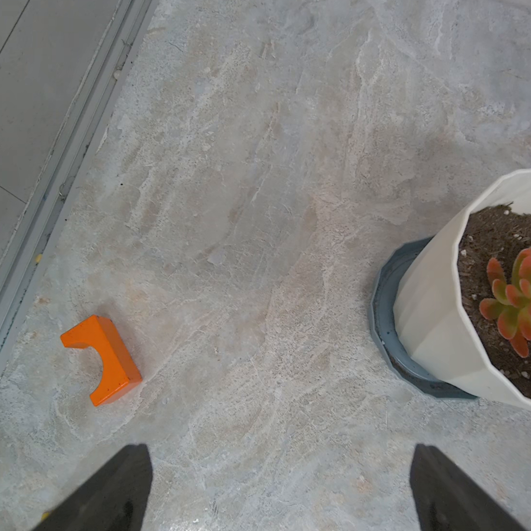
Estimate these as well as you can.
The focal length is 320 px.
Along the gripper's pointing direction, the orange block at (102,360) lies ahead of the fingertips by 13.2 cm.
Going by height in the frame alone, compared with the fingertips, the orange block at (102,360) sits higher.
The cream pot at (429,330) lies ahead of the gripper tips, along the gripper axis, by 11.0 cm.
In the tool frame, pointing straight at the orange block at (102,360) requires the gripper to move down.
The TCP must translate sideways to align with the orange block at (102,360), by 13.9 cm to the left.
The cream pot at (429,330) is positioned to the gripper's right.
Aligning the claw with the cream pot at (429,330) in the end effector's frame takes 9.6 cm to the right and 3.8 cm down.
